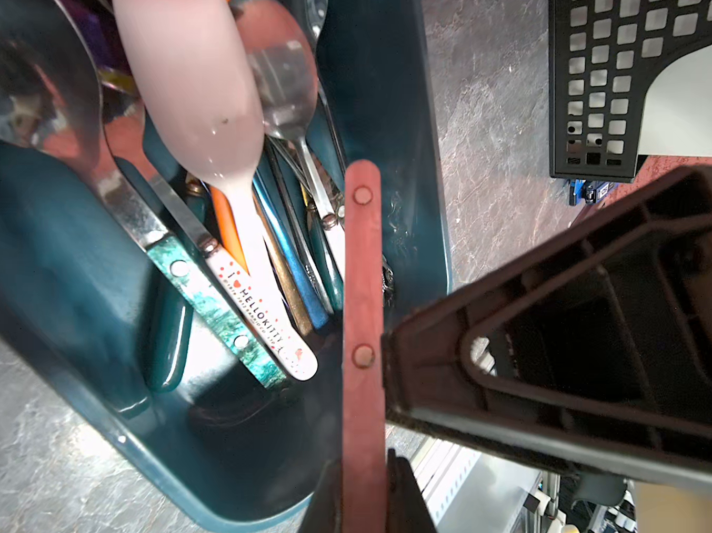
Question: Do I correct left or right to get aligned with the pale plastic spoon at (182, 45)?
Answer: left

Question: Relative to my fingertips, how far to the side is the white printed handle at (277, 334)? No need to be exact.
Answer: left 4 cm

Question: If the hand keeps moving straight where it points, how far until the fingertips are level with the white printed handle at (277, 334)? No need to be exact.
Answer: 8 cm

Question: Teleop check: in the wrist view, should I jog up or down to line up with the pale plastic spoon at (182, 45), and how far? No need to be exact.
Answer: up 10 cm

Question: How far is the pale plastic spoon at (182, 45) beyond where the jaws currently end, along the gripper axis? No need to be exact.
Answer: 7 cm

